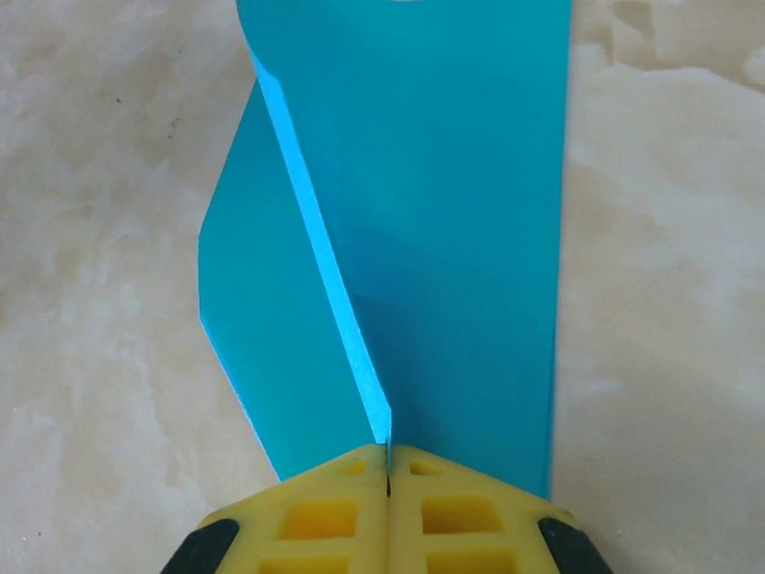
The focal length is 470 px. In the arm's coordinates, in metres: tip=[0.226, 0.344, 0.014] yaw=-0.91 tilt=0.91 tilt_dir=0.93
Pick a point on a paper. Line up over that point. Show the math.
Paper: at (418, 214)
Where the gripper would land: (394, 471)
Gap right in the image ~ 0.008 m
Gap up in the image ~ 0.059 m
Image right, in the arm's axes = (cos(yaw), sin(yaw)) = (cos(-0.91), sin(-0.91)) = (0.614, -0.790)
Image up, in the arm's axes = (-sin(yaw), cos(yaw)) = (0.790, 0.614)
Move = gap right * image right + gap up * image up = 0.008 * (0.614, -0.790) + 0.059 * (0.790, 0.614) = (0.052, 0.030) m
New position = tip + move = (0.226, 0.344) + (0.052, 0.030) = (0.278, 0.374) m
Distance to move = sqrt(0.052**2 + 0.030**2) = 0.060 m
Lined up before the move (within 0.02 m)? 0.060 >= 0.02, so no
